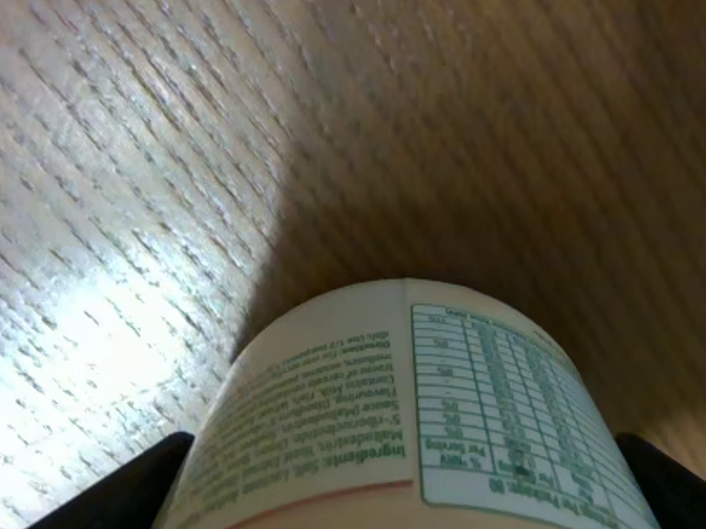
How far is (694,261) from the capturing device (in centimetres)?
8.9

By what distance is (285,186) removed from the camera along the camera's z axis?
90 mm

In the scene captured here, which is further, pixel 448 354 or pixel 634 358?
pixel 634 358

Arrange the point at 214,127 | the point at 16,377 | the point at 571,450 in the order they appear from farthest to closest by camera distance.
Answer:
the point at 16,377 → the point at 214,127 → the point at 571,450

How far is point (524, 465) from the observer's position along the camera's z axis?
0.060m

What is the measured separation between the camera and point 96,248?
96 mm

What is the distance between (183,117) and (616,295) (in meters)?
0.075

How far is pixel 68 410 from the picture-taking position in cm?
11.0

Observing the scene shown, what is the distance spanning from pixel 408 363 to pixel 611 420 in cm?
5.4

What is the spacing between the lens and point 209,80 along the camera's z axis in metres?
0.084

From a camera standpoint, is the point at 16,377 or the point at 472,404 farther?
the point at 16,377

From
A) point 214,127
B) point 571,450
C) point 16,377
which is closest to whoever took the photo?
point 571,450

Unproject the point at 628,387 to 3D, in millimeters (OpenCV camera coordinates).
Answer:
(50, 23, 99)

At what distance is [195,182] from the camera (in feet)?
0.297

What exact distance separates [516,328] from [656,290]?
0.028 meters

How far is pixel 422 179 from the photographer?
8.7cm

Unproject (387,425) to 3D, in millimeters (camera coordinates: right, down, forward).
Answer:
(4, 18, 64)

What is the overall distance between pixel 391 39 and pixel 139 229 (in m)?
0.050

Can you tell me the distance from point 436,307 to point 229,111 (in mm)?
42

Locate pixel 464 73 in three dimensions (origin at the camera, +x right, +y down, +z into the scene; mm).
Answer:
(16, -28, 81)

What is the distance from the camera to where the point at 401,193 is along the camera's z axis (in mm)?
88

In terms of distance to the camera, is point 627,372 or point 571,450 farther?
point 627,372
